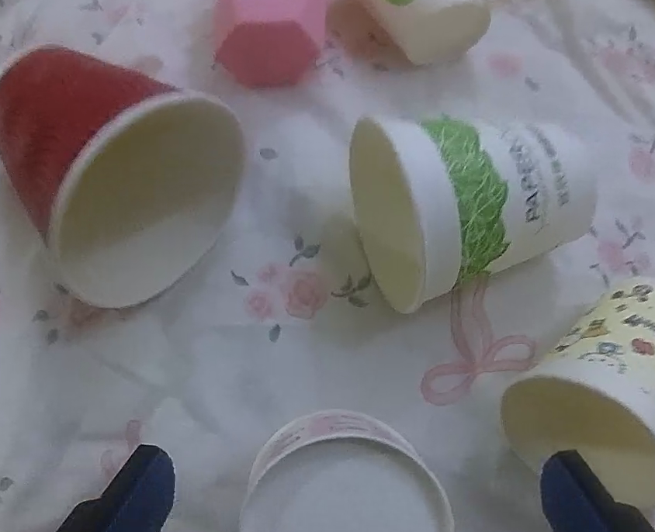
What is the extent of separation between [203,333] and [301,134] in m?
0.105

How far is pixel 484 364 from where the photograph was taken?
18.4cm

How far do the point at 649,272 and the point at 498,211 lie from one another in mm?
117

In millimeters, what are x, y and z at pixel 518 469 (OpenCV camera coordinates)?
(76, 80, 167)

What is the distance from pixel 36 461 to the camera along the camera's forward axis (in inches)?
6.48

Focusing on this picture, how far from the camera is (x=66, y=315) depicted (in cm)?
18.9

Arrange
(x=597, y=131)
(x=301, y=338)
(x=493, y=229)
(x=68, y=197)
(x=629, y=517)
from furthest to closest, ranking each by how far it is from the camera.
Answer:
(x=597, y=131) → (x=301, y=338) → (x=493, y=229) → (x=68, y=197) → (x=629, y=517)

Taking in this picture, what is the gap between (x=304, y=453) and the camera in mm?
110

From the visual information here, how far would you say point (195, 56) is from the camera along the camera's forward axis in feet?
0.811

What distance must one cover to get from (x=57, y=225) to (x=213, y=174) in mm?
71

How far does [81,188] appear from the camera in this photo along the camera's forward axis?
0.131 m

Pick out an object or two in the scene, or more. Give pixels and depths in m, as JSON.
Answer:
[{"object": "flowered bedsheet", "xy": [197, 383], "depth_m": 0.181}]

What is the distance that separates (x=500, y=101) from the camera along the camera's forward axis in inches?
9.48

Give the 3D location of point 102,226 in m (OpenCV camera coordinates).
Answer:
(-0.080, -0.016, 0.158)

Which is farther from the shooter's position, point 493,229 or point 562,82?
point 562,82

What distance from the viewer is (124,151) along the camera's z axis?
14.0 cm

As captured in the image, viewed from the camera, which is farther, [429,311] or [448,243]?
[429,311]

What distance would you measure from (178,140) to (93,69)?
0.174ft
